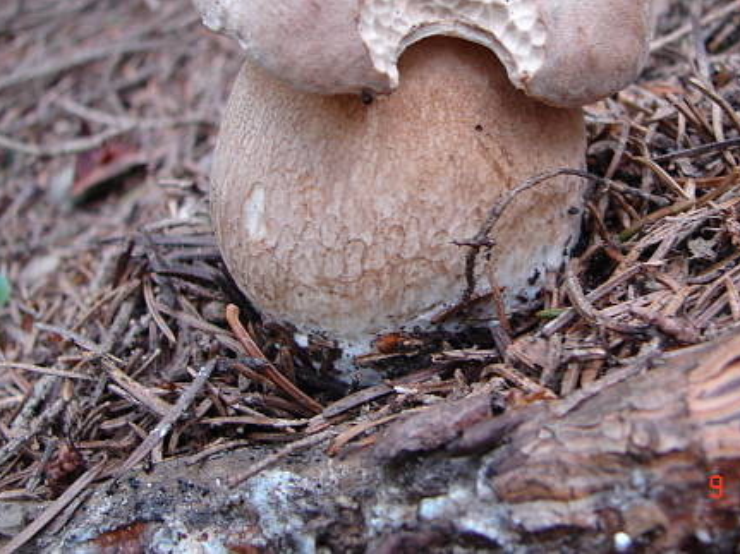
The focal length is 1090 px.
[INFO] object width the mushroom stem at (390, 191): 77 mm
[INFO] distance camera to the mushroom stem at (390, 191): 219 mm
